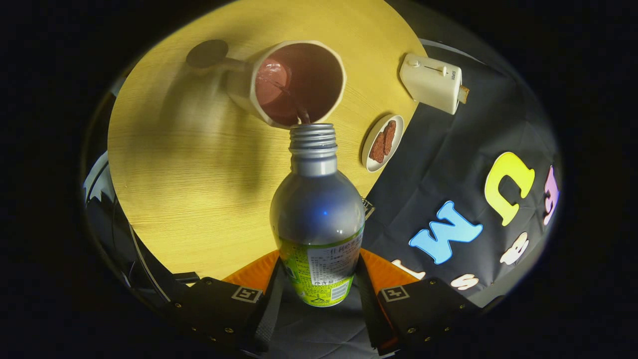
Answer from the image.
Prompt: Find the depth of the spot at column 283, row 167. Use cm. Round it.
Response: About 28 cm from the camera.

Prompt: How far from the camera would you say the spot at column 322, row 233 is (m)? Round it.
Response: Maybe 0.08 m.

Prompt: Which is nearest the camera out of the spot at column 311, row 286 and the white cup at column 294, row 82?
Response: The spot at column 311, row 286 is closer to the camera.

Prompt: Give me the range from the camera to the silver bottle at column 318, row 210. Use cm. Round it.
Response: The camera is 8 cm from the silver bottle at column 318, row 210.

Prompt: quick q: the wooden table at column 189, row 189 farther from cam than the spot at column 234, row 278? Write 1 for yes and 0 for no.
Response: 1

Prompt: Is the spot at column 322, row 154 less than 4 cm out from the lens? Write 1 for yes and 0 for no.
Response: 0

